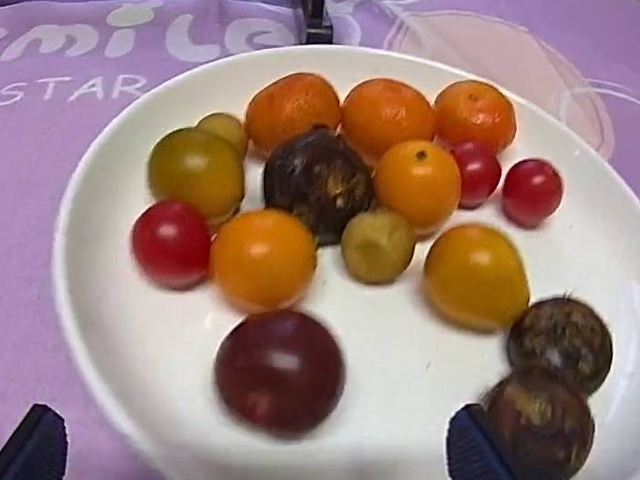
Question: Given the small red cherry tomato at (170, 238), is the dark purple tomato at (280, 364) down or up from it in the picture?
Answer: down

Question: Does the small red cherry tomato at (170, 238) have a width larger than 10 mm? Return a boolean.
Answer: true

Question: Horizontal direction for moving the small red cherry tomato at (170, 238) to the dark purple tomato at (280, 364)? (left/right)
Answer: right

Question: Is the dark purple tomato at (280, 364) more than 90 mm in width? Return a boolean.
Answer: false

